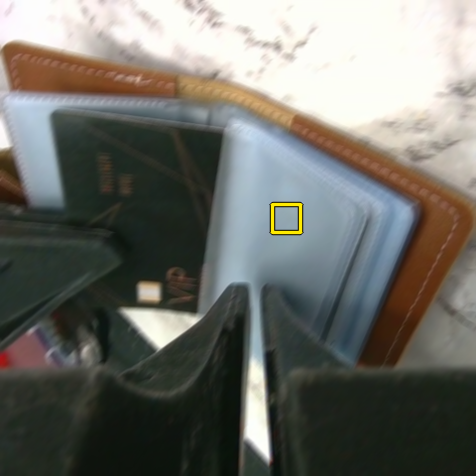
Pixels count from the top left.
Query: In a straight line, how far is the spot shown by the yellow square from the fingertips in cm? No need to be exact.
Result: 3
